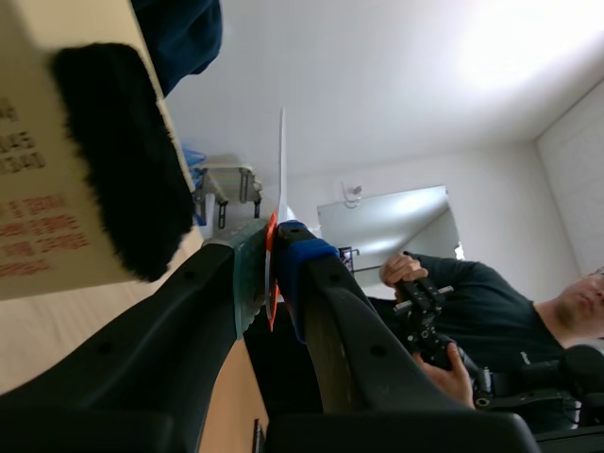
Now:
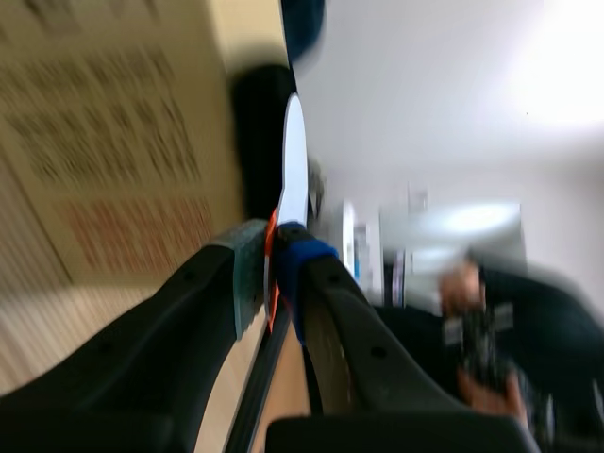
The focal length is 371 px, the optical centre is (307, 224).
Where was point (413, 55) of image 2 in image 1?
[325, 55]
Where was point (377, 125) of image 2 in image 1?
[302, 126]
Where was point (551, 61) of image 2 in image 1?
[449, 53]
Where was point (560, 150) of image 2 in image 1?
[471, 133]
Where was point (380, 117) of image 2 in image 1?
[304, 118]
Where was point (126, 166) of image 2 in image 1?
out of view
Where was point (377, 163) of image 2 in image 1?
[307, 164]
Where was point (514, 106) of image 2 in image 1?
[425, 96]
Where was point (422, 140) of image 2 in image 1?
[347, 136]
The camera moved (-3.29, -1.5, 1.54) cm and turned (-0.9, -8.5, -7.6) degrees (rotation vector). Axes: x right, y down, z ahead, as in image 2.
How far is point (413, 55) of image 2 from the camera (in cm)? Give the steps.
Match in image 1: (325, 55)
Lens distortion: small
Corrected for the turn = (325, 55) rotated by (0.9, 8.5, 7.6) degrees = (405, 52)
Shift in x = 405 - 413 = -8 px, too small to triangulate
Estimated depth ≈ 140.1 cm
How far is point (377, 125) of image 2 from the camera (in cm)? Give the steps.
Match in image 1: (302, 126)
Lens distortion: small
Corrected for the turn = (302, 126) rotated by (0.9, 8.5, 7.6) degrees = (371, 122)
Shift in x = 371 - 377 = -6 px, too small to triangulate
Estimated depth ≈ 189.5 cm
